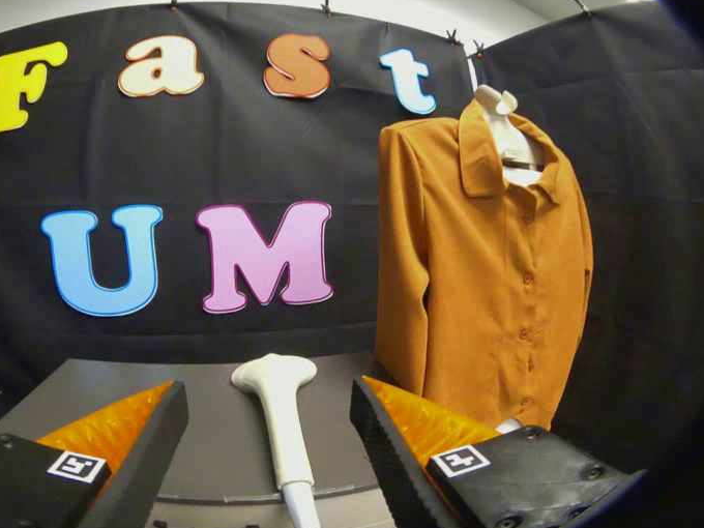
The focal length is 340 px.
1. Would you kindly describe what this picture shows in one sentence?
A two-fingered gripper with orange and black jaws points toward a white handheld device on a dark surface, with a mustard-orange buttoned shirt on the right and colorful letters on a black curtain behind.
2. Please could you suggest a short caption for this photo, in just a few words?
Gripper facing a white handheld device and an orange shirt
3. I want to know how far the mustard-orange buttoned shirt located at (478, 270) is from the camera. (Unit: meters) Roughly is fine. Answer in a sentence.
Looking through the camera, the mustard-orange buttoned shirt located at (478, 270) is about 0.42m away.
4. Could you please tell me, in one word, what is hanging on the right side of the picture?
Shirt
